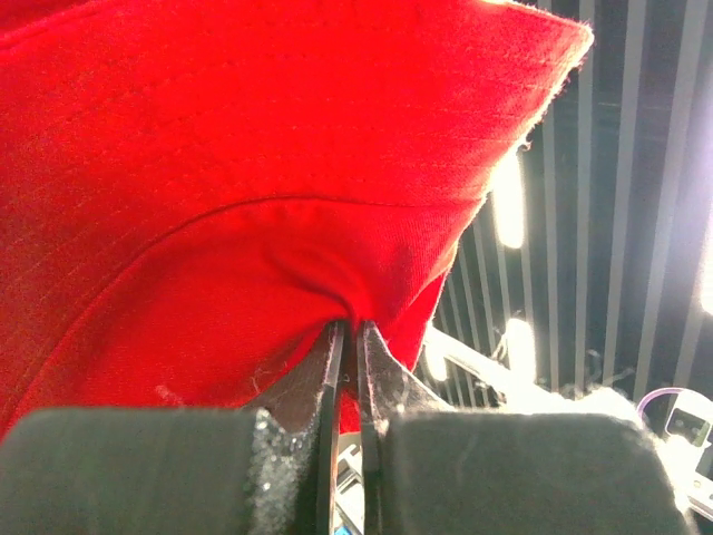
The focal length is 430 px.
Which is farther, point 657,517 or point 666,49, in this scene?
point 666,49

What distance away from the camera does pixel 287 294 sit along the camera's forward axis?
4.96 inches

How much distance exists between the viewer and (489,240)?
2.24m

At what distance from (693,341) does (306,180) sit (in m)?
2.32

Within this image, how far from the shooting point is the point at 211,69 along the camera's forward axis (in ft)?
0.33

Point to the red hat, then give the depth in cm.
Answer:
(223,167), 11.1 cm

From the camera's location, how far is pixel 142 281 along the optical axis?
0.12 metres

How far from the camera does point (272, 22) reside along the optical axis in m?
0.10

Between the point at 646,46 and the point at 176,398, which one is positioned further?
the point at 646,46

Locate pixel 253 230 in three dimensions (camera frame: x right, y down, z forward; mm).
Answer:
(-29, -12, 119)

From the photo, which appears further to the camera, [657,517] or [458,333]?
[458,333]

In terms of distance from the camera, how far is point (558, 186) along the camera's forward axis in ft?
6.11

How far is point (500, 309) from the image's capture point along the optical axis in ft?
8.27

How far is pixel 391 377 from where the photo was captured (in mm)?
93

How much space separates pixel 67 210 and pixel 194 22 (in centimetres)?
5.5

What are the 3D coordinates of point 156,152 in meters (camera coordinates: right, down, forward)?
(-0.050, -0.030, 0.106)

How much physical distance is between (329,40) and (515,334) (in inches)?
105.82

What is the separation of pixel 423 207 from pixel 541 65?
0.04 m
